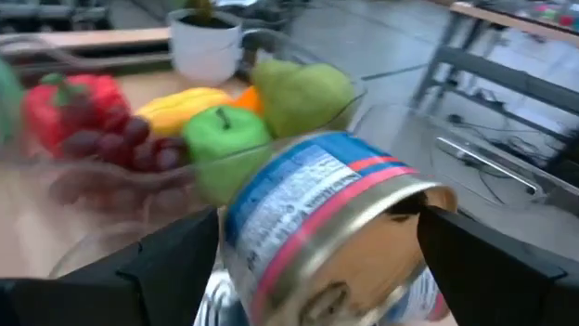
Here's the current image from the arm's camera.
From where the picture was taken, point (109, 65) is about 0.416 metres away.
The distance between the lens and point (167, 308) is 0.071 metres.
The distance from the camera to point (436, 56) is 2.205 metres.
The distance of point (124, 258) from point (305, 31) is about 3.838 metres.
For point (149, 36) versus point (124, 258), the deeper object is point (149, 36).
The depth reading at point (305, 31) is 3.558 metres.
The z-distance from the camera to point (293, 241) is 0.082 metres.
